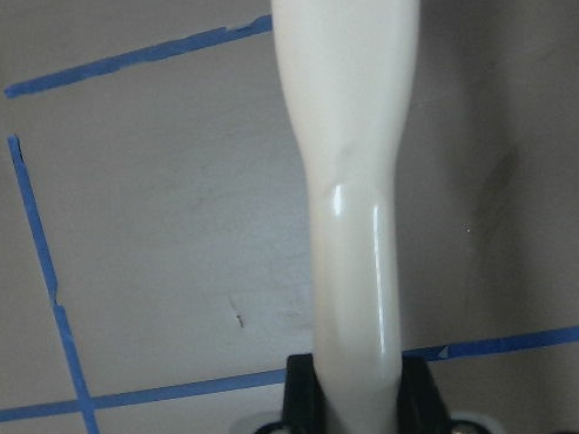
For this photo, is the spot at x=126, y=136 or the spot at x=350, y=331 closer to the camera?
The spot at x=350, y=331.
What distance separates the spot at x=468, y=332 from the camera?
Approx. 36.0 centimeters.
For the log: distance between the spot at x=60, y=43 and the spot at x=126, y=136?
Approx. 8.0 centimeters.
The spot at x=60, y=43 — depth?
Approx. 38.5 centimeters.
What's the range from the camera to the spot at x=81, y=65?
Approx. 38.4 centimeters.
The spot at x=468, y=332 from the spot at x=0, y=95, distance?
Approx. 36.9 centimeters.
